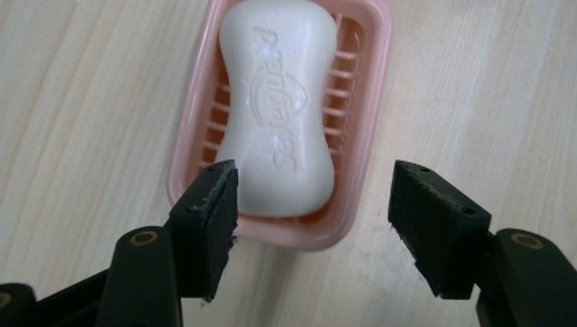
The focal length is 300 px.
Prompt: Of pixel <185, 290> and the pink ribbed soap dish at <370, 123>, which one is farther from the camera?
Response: The pink ribbed soap dish at <370, 123>.

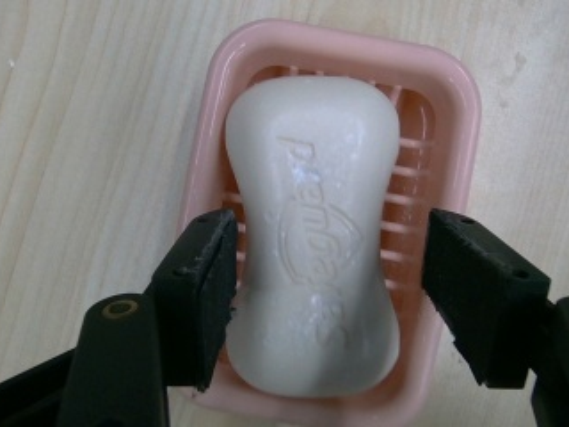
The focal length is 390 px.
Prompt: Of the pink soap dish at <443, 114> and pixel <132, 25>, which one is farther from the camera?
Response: Pixel <132, 25>.

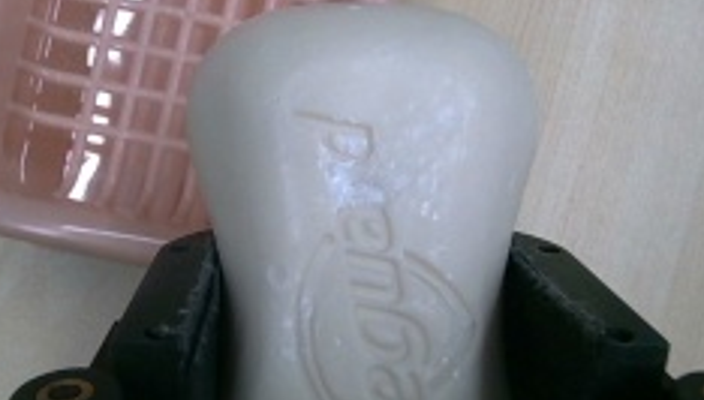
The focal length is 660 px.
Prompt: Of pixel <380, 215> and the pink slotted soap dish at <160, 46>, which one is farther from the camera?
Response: The pink slotted soap dish at <160, 46>.

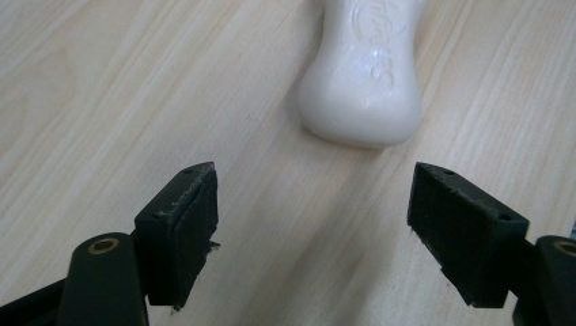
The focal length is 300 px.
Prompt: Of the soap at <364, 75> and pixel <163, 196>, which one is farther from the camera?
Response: The soap at <364, 75>.

